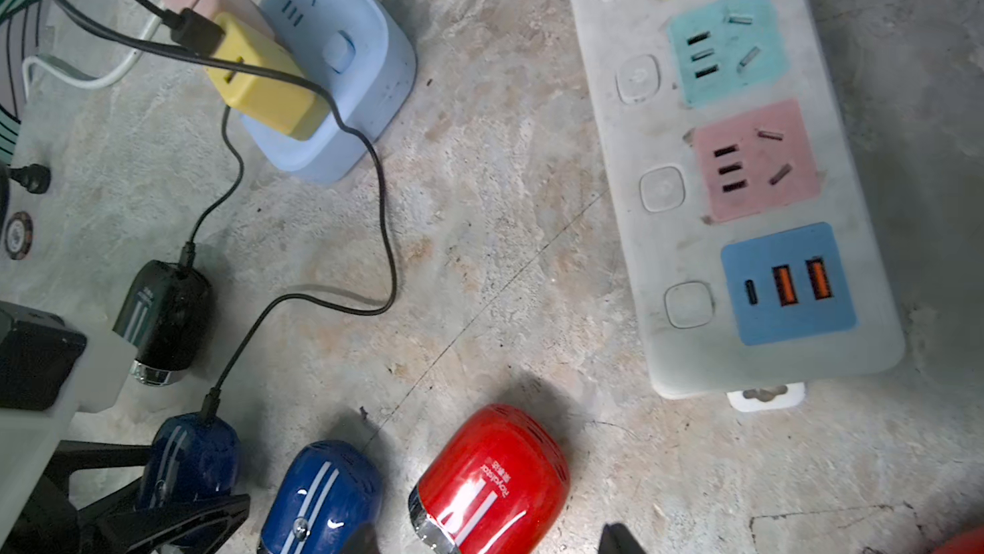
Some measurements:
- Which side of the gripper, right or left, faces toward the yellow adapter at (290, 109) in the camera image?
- left
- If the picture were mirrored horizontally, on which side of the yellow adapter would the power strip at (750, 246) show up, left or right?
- left
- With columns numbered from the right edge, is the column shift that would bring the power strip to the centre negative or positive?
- positive
